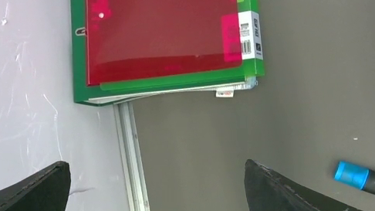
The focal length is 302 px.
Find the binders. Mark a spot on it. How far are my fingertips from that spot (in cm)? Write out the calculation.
Where the fingertips would meet: at (155, 167), depth ≈ 14.9 cm
Binders: at (165, 12), depth ≈ 47.1 cm
Ahead = object depth - fingertip depth = 47.1 - 14.9 = 32.2 cm
Right of the fingertips ≈ 1.8 cm
Down from the fingertips ≈ -20.1 cm
Distance = √(ahead² + right² + down²) = √(32.2² + 1.8² + (-20.1)²) = 38.0 cm
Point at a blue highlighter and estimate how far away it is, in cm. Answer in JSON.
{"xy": [366, 179], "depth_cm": 36.2}
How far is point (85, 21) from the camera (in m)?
0.51
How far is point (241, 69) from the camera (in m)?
0.43
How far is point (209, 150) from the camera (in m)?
0.47
